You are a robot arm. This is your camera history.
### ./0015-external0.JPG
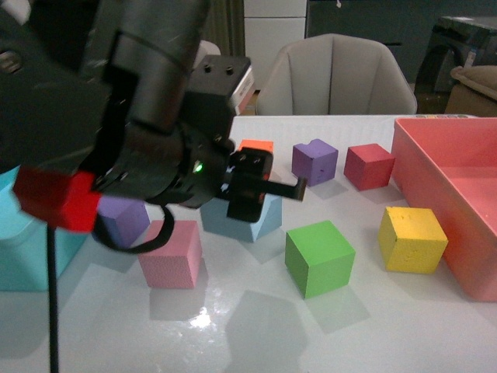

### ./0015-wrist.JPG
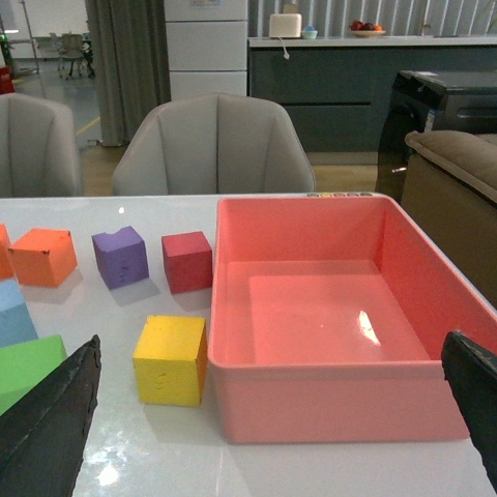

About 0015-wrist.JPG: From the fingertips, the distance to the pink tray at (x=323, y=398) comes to 25cm.
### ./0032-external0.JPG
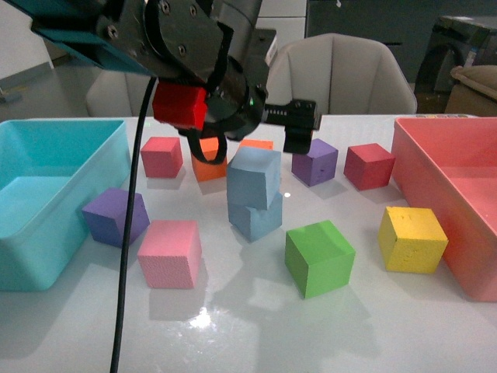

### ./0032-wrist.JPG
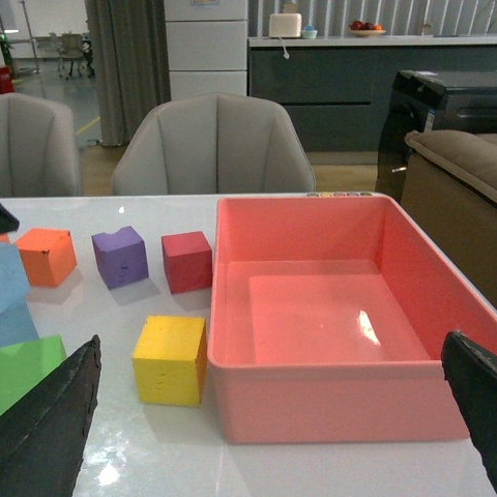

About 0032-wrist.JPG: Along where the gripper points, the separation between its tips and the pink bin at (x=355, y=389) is 15cm.
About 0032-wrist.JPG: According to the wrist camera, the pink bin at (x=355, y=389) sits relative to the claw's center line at 18cm down.
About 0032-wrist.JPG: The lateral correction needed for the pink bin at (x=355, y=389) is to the right.
